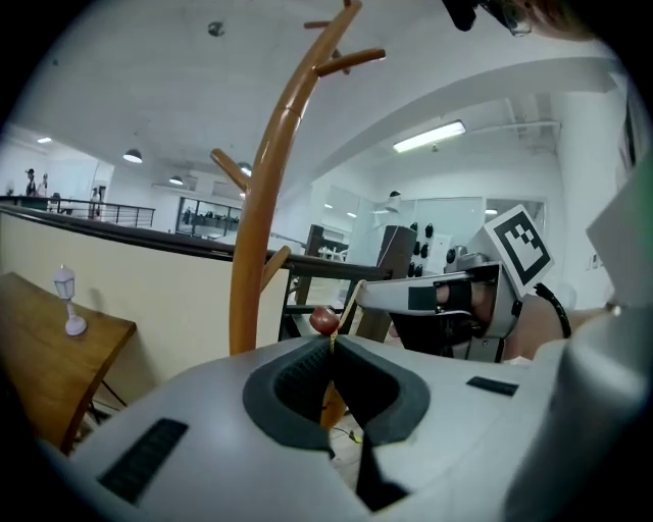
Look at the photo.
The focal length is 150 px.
Prompt: In three-dimensional space, how far apart are the spot at pixel column 213, row 295 and the spot at pixel column 419, row 141 (feet)? Roughly is fine.
Response: 10 feet

Prompt: Is the red bead near column 324, row 321 more distant from the camera than 0.2 feet? Yes or no?
Response: yes

Prompt: How far is the spot at pixel column 372, row 181 from where the picture was taken (feet)? Roughly is fine.
Response: 12 feet

Prompt: Say the depth of the spot at pixel column 442, row 172. [feet] Roughly is fine.
Response: 7 feet

Prompt: Depth of the spot at pixel column 419, row 141 from the viewer (feet)? Roughly is fine.
Response: 6 feet

Prompt: Let me know whether the spot at pixel column 372, row 121 is farther from the camera than 7 feet. Yes or no?
Response: no

